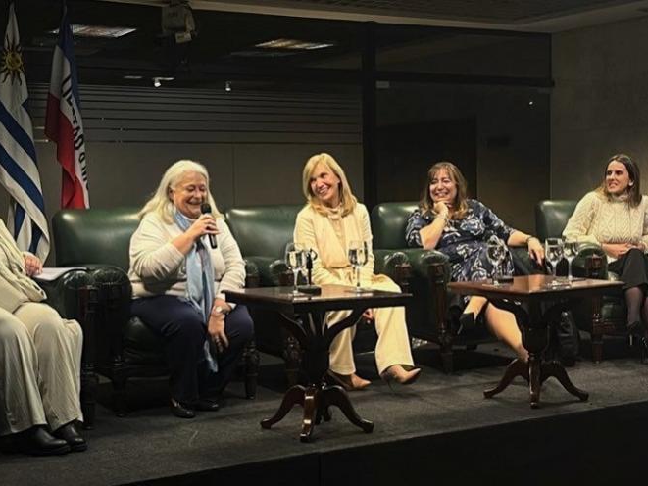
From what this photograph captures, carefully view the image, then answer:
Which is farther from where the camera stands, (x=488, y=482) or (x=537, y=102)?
(x=537, y=102)

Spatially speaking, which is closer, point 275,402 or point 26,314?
point 26,314

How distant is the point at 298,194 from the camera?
7.12 meters

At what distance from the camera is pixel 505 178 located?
822cm

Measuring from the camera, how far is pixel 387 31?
749cm

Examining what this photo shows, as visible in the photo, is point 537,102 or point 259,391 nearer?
point 259,391

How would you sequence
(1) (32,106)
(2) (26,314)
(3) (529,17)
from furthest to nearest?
(3) (529,17), (1) (32,106), (2) (26,314)

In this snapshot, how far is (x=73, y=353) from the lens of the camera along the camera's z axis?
4.10 metres

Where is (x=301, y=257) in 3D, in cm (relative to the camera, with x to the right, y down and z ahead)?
(-9, 6, 437)

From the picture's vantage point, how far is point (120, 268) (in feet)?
15.7

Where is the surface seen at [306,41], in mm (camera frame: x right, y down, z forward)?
(-117, -1337, 7203)

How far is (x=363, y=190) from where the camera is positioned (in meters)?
7.54

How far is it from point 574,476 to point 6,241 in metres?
2.52

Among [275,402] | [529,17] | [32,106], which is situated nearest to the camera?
[275,402]

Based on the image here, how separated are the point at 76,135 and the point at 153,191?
750mm

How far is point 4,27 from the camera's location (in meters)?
6.05

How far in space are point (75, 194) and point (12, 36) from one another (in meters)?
0.91

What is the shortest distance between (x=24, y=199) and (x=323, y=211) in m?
1.63

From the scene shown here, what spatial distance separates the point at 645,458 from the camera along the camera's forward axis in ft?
15.3

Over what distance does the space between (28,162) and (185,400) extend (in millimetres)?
1868

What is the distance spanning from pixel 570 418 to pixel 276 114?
334cm

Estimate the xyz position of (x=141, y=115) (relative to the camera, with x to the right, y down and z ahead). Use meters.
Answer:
(-1.10, -0.77, 6.53)

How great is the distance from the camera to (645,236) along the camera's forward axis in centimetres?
605
